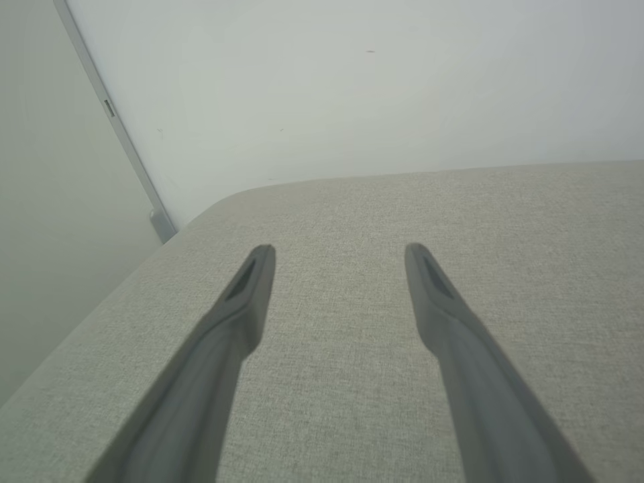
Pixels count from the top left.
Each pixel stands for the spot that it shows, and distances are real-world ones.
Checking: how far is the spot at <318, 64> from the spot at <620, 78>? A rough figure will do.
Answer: 521 mm
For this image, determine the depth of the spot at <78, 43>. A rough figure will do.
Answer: 704 mm
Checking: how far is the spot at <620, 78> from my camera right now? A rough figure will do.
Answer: 467 mm
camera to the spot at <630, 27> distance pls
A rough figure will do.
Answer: 428 mm
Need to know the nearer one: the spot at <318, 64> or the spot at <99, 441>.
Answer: The spot at <99, 441>
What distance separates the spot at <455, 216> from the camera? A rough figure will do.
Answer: 334 mm
